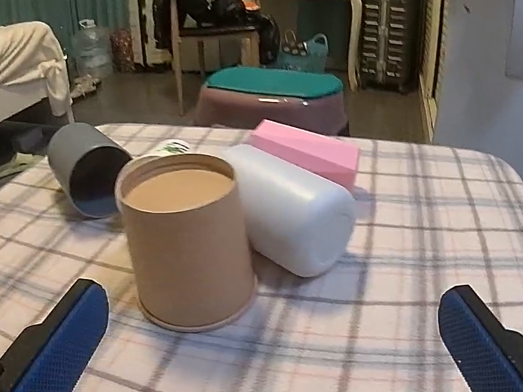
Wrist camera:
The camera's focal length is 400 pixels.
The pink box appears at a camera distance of 34.2 centimetres.
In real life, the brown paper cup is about 11.5 centimetres long.
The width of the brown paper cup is 7.1 centimetres.
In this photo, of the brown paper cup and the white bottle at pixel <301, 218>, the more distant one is the white bottle.
